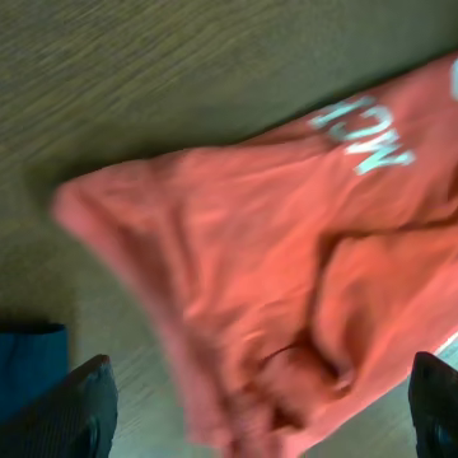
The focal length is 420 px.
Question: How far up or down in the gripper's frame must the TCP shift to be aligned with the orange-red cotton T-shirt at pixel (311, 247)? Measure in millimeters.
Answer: Down by 60 millimetres.

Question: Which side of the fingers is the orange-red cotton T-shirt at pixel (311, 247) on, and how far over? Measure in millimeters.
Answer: Right by 31 millimetres.

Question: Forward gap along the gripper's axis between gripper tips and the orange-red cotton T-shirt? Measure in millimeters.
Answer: About 173 millimetres.

